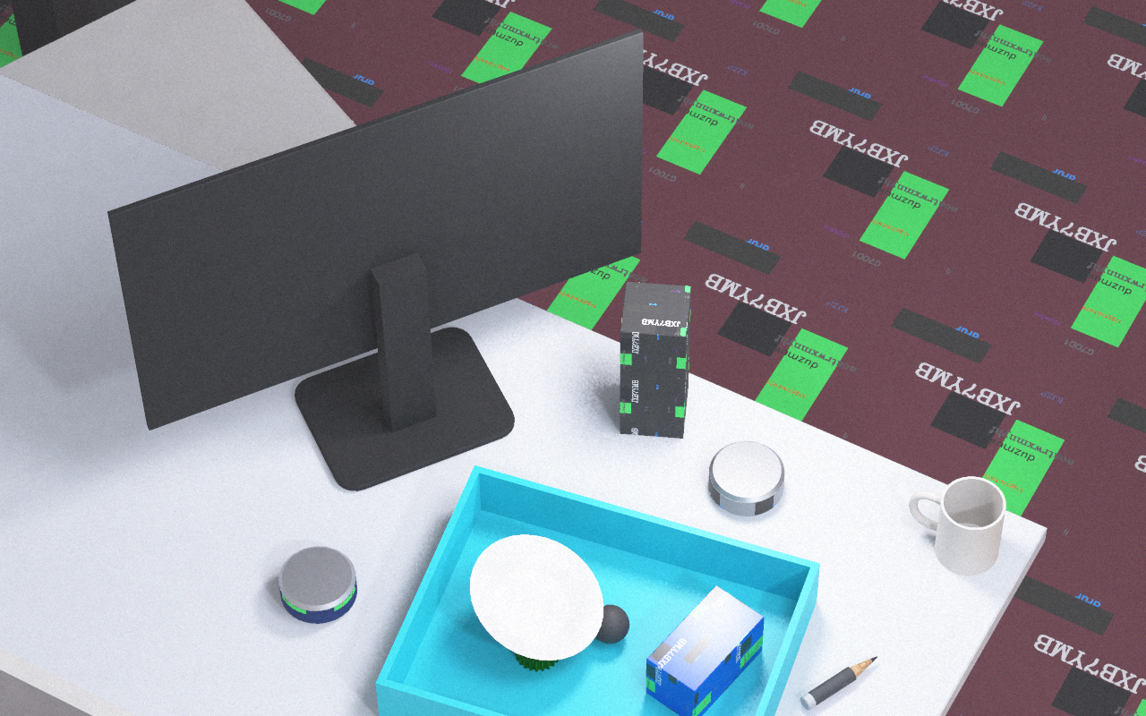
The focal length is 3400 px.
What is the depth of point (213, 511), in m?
3.825
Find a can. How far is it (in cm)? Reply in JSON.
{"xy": [318, 584], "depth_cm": 372.1}
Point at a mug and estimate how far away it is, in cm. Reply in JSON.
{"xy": [965, 524], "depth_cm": 380.0}
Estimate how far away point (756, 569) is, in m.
3.721
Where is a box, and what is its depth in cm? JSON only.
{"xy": [654, 359], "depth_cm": 376.5}
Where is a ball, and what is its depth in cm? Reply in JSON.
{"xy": [613, 625], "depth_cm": 367.9}
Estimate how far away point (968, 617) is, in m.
3.729
